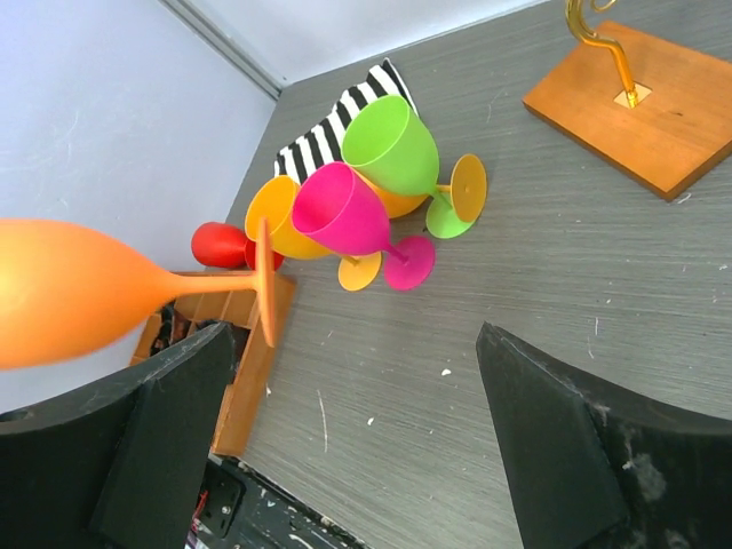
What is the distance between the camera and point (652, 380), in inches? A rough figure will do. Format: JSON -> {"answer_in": 14}
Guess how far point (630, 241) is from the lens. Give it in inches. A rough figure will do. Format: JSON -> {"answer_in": 16}
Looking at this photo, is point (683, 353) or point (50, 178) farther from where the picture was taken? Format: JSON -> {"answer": "point (50, 178)"}
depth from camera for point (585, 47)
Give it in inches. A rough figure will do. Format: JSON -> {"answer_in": 20}
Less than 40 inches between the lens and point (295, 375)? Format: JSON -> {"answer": true}
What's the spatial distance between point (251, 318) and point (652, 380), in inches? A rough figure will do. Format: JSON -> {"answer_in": 21}
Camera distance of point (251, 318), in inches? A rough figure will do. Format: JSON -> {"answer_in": 28}
